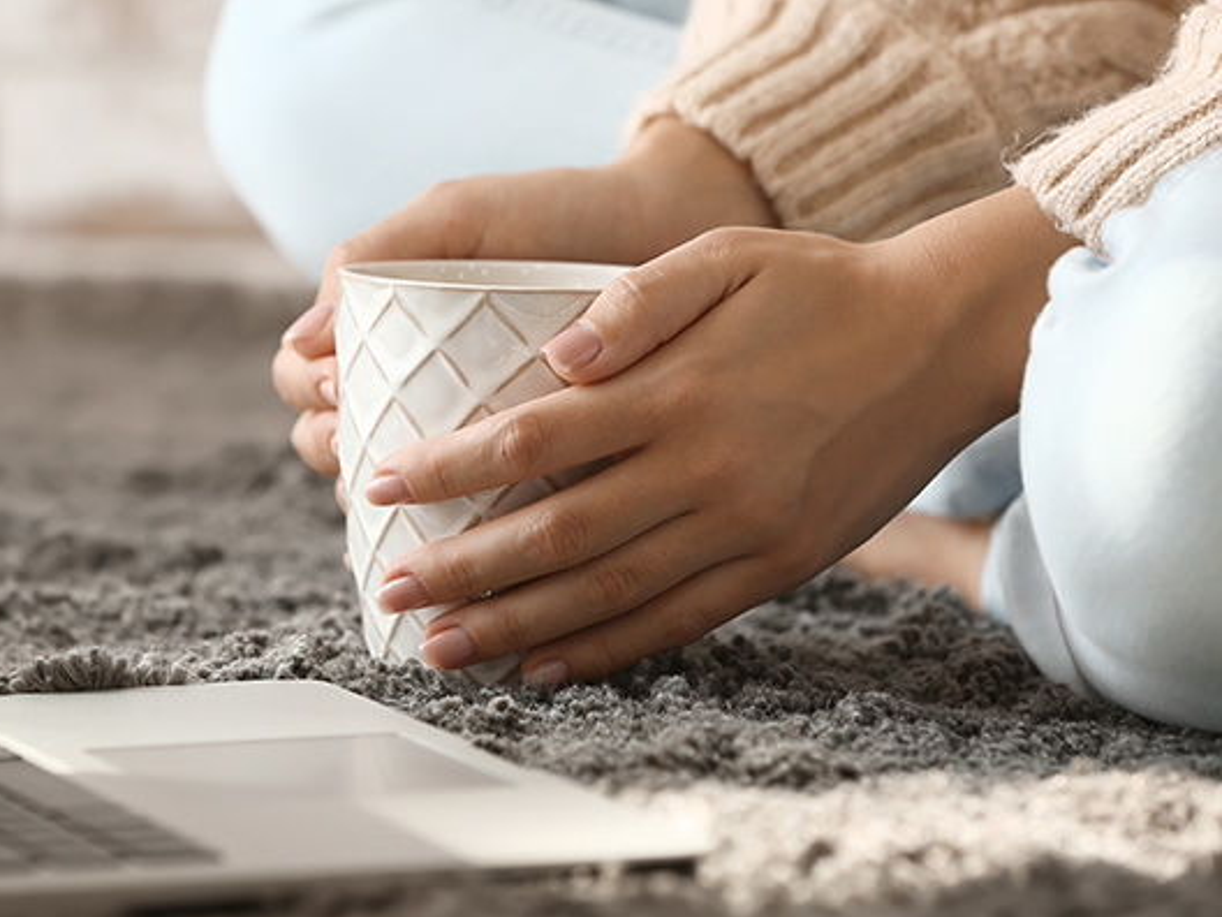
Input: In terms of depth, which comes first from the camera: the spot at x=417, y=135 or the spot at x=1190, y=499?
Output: The spot at x=1190, y=499.
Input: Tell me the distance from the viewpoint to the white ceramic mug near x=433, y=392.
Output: 35.3 inches.
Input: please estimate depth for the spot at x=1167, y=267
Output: 33.7 inches.
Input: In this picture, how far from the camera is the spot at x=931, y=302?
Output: 36.1 inches.
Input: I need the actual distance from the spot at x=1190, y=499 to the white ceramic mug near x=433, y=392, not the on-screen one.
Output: 7.8 inches.
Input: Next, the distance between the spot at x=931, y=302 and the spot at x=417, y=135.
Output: 14.8 inches.
